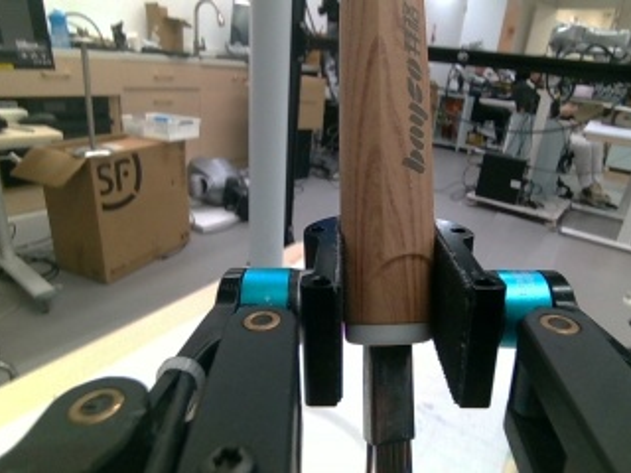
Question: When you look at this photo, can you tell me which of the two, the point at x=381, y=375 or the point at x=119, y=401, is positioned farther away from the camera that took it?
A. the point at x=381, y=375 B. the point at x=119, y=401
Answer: A. the point at x=381, y=375

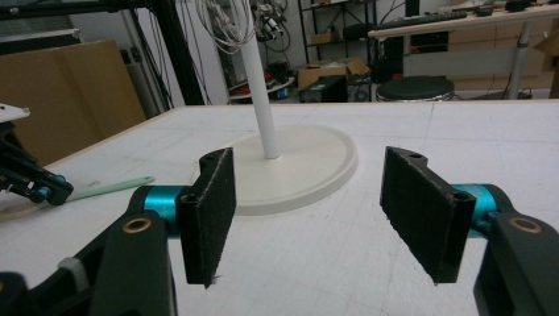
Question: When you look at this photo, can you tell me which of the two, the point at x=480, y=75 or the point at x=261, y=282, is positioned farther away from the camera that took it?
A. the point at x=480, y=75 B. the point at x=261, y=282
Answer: A. the point at x=480, y=75

